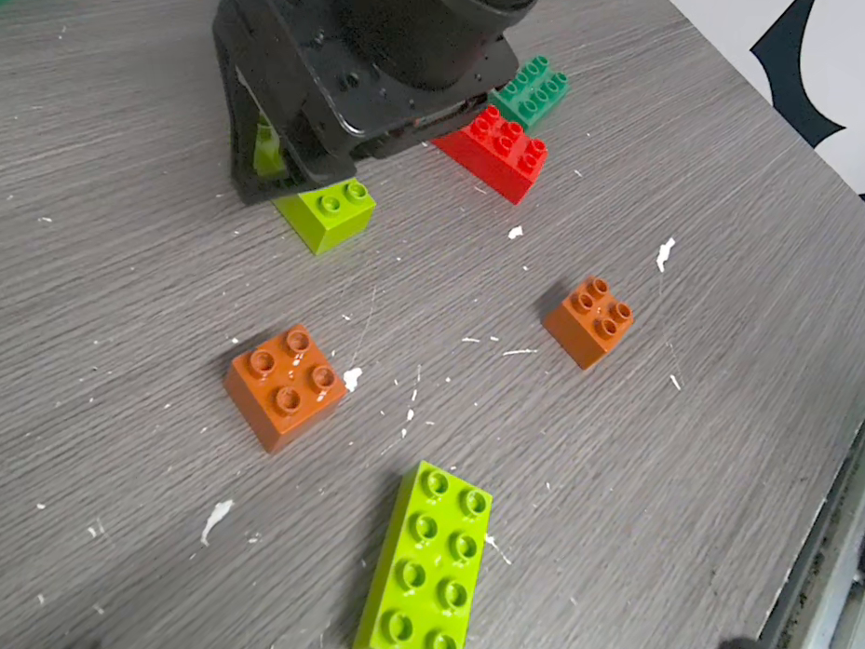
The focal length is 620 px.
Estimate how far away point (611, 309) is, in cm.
31.8
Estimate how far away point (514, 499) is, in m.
0.266
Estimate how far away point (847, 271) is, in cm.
48.2
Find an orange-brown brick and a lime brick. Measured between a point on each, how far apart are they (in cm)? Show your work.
Orange-brown brick: pixel (281, 380), depth ≈ 22.8 cm
Lime brick: pixel (429, 562), depth ≈ 21.8 cm
Difference in the image plane ≈ 8.0 cm
Depth difference = 22.8 - 21.8 = 1.0 cm
Straight-line distance = √(difference in the image plane² + depth difference²) = √(8.0² + 1.0²) = 8.1 cm
